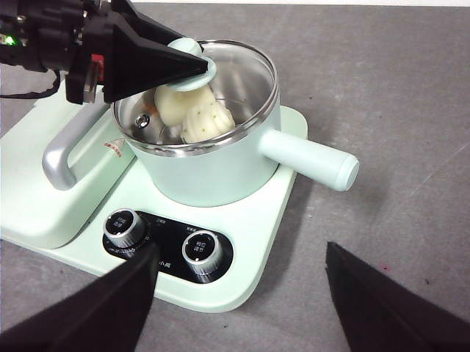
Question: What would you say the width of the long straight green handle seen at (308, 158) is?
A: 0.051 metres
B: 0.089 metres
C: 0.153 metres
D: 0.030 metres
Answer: D: 0.030 metres

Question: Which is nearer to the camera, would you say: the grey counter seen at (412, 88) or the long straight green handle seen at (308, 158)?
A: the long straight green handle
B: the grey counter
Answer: A: the long straight green handle

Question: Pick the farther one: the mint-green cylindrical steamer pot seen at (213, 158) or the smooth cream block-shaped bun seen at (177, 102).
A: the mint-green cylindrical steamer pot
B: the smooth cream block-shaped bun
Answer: B: the smooth cream block-shaped bun

